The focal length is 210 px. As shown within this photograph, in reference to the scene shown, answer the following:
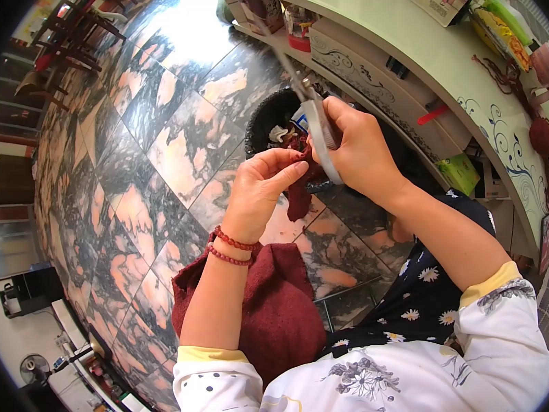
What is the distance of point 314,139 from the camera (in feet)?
0.64

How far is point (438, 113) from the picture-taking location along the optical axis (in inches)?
14.87

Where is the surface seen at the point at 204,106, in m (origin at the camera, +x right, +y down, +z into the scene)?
(-0.339, -0.473, 0.891)

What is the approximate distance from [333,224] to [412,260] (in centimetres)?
40.1

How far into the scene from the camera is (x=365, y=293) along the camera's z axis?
74.0cm

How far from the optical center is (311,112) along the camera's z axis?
18.8 centimetres

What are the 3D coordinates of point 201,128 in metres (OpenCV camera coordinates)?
(-0.336, -0.351, 0.885)

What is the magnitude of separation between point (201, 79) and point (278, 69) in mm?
421

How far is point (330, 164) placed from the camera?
20.7 centimetres

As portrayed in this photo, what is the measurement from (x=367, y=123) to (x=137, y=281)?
4.563 feet

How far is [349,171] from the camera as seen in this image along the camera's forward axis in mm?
211

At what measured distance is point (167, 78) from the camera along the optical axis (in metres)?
0.99

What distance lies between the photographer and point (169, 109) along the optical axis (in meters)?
0.96

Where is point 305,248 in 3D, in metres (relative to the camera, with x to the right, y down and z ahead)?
(0.116, 0.159, 0.783)

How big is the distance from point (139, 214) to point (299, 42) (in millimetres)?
1138

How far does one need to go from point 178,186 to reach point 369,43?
937 millimetres

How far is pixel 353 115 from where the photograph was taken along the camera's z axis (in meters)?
0.19
